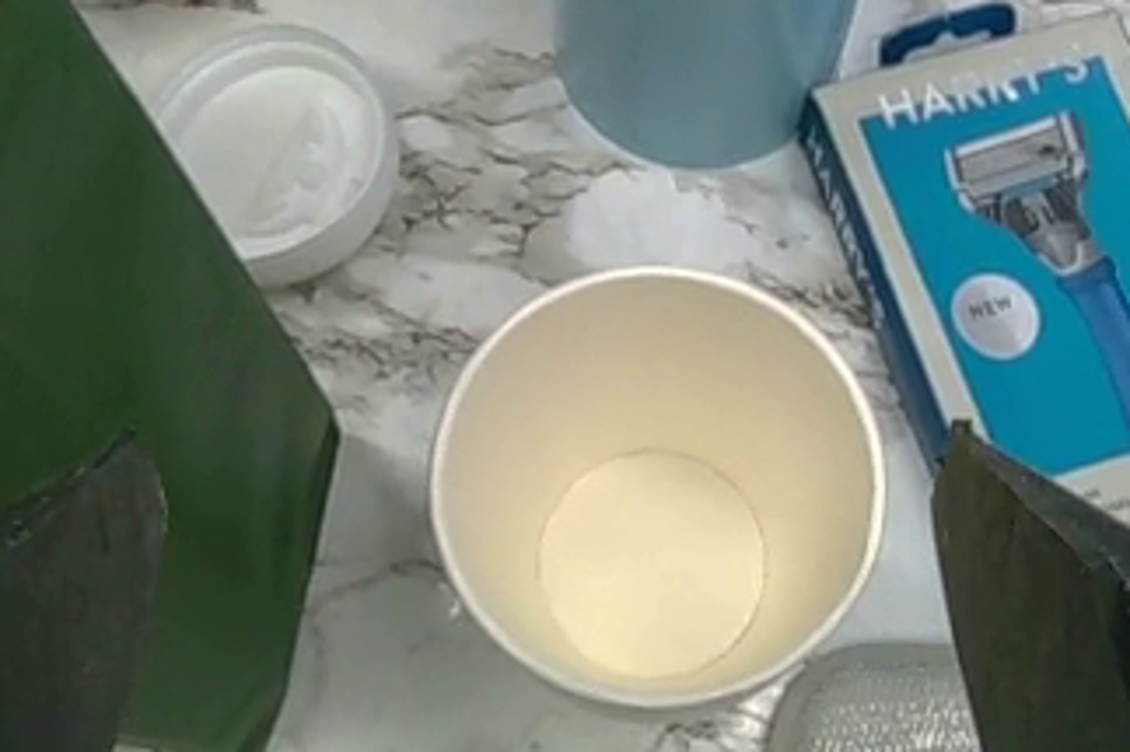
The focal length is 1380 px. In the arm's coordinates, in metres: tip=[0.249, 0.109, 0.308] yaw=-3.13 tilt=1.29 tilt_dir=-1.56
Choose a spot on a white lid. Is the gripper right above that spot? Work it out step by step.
White lid: pixel (274, 117)
Spot straight below the gripper: (575, 663)
Gap right in the picture ~ -0.108 m
Gap up in the picture ~ 0.211 m
Picture right, in the arm's axes = (cos(yaw), sin(yaw)) = (cos(-3.13), sin(-3.13)) = (-1.000, -0.012)
Picture up, in the arm's axes = (-sin(yaw), cos(yaw)) = (0.012, -1.000)
Move = gap right * picture right + gap up * picture up = -0.108 * (-1.000, -0.012) + 0.211 * (0.012, -1.000) = (0.111, -0.210) m
Target = tip + move = (0.249, 0.109) + (0.111, -0.210) = (0.360, -0.101) m
Length of the move = sqrt(0.111**2 + (-0.210)**2) = 0.238 m
Lined up (within 0.02 m)? 0.238 >= 0.02, so no
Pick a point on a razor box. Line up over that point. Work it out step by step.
Razor box: pixel (1044, 257)
Spot straight below the gripper: (575, 663)
Gap right in the picture ~ 0.149 m
Gap up in the picture ~ 0.148 m
Picture right, in the arm's axes = (cos(yaw), sin(yaw)) = (cos(-3.13), sin(-3.13)) = (-1.000, -0.012)
Picture up, in the arm's axes = (-sin(yaw), cos(yaw)) = (0.012, -1.000)
Move = gap right * picture right + gap up * picture up = 0.149 * (-1.000, -0.012) + 0.148 * (0.012, -1.000) = (-0.147, -0.150) m
Target = tip + move = (0.249, 0.109) + (-0.147, -0.150) = (0.102, -0.041) m
Length of the move = sqrt((-0.147)**2 + (-0.150)**2) = 0.210 m
Lined up to begin with (within 0.02 m)? 0.210 >= 0.02, so no
